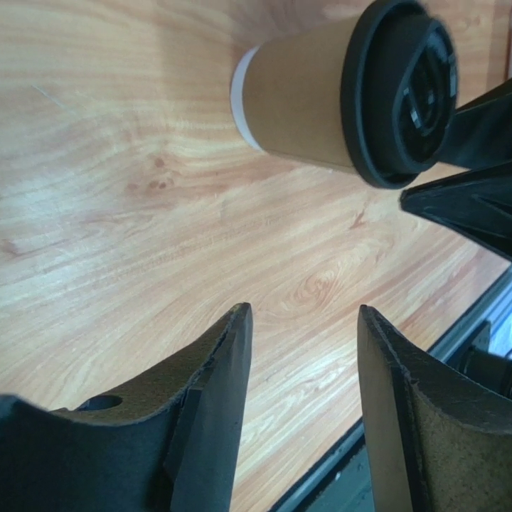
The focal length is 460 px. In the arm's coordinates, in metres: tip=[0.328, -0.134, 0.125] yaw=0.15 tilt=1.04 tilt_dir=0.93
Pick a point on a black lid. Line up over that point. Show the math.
Black lid: pixel (400, 75)
Spot straight below the gripper: (117, 264)
Offset right in the picture ≈ 0.071 m
Offset up in the picture ≈ 0.084 m
Picture right, in the arm's axes = (cos(yaw), sin(yaw)) = (cos(0.15), sin(0.15)) = (0.989, 0.149)
Picture up, in the arm's axes = (-sin(yaw), cos(yaw)) = (-0.149, 0.989)
Move = offset right × picture right + offset up × picture up = 0.071 × (0.989, 0.149) + 0.084 × (-0.149, 0.989) = (0.058, 0.094) m
Target = tip + move = (0.328, -0.134) + (0.058, 0.094) = (0.386, -0.040) m
Distance to move = √(0.058² + 0.094²) = 0.110 m
Lined up before moving (within 0.02 m)? 0.110 ≥ 0.02, so no
